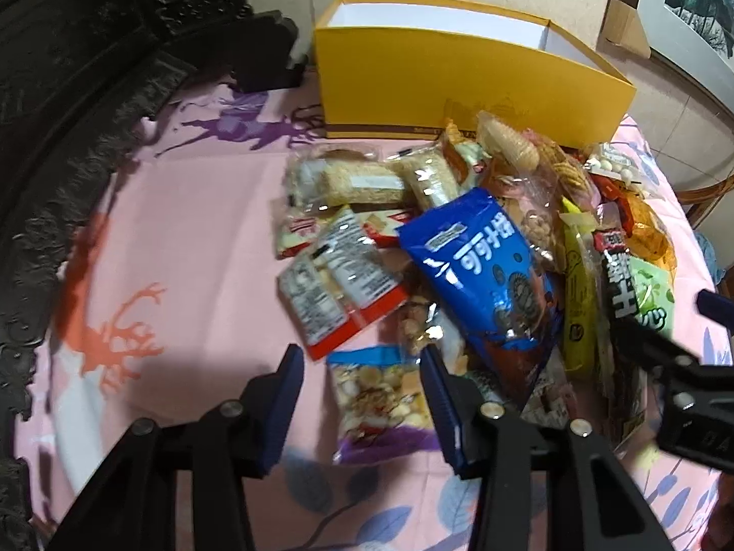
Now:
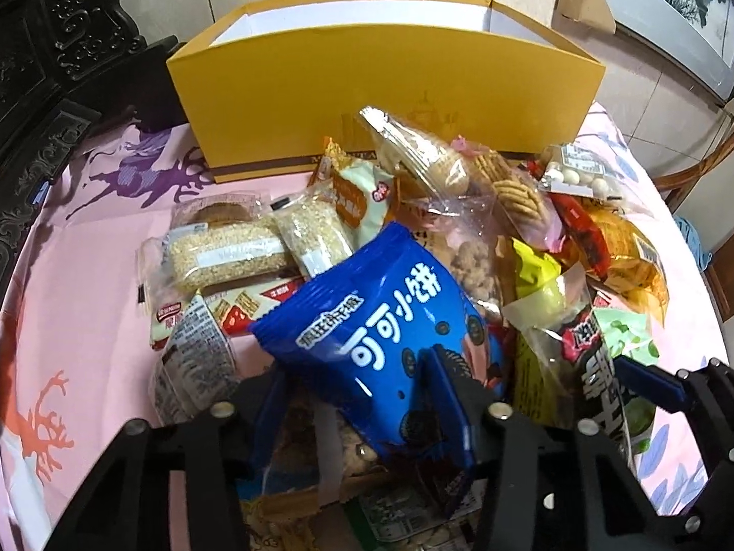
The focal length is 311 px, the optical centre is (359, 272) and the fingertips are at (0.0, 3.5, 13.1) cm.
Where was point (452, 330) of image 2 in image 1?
[523, 260]
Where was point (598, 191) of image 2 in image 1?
[625, 177]
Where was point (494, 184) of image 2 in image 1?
[553, 165]
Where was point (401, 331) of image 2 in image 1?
[491, 252]
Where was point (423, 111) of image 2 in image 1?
[503, 105]
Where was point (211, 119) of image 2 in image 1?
[341, 84]
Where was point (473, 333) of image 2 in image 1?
[535, 268]
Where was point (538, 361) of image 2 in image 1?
[584, 271]
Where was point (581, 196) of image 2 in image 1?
[613, 179]
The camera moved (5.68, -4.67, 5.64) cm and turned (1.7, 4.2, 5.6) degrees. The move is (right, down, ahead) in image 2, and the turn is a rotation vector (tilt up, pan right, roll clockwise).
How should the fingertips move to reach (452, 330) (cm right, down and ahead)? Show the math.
Match in image 1: (523, 260)
Lens distortion: too large to triangulate
Depth ≈ 13.3 cm
Right of the camera ≈ 4.2 cm
Down from the camera ≈ 2.6 cm
Offset = (right, down, depth) − fingertips = (4.2, 2.6, 13.3) − (0.0, 3.5, 13.1) = (4.2, -0.9, 0.2) cm
Between the fingers? maybe
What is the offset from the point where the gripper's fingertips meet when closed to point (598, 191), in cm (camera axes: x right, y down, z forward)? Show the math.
Match in image 1: (625, 177)
Lens distortion: too large to triangulate
Depth ≈ 15.5 cm
Right of the camera ≈ 15.8 cm
Down from the camera ≈ -5.3 cm
Offset = (right, down, depth) − fingertips = (15.8, -5.3, 15.5) − (0.0, 3.5, 13.1) = (15.8, -8.8, 2.4) cm
Between the fingers? no
